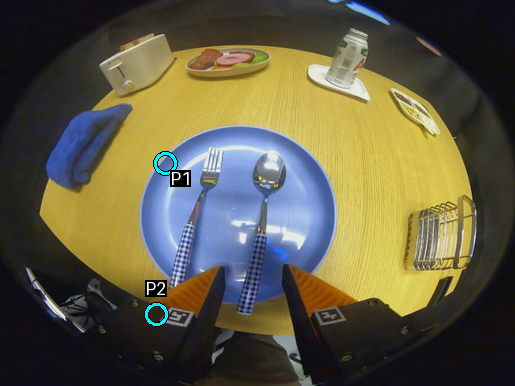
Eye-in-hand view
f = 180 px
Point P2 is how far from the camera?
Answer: 2.2 inches
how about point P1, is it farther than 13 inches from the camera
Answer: No
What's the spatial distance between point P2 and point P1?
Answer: 6.8 inches
